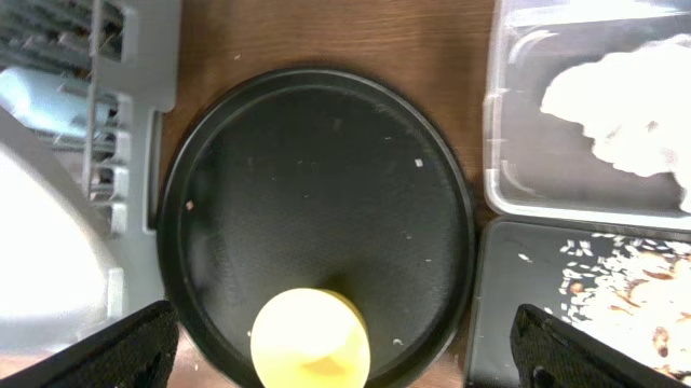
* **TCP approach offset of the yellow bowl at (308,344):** 20.3 centimetres
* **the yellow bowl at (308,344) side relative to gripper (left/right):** Left
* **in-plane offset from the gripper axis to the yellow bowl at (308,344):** 3.8 centimetres left, 23.5 centimetres down
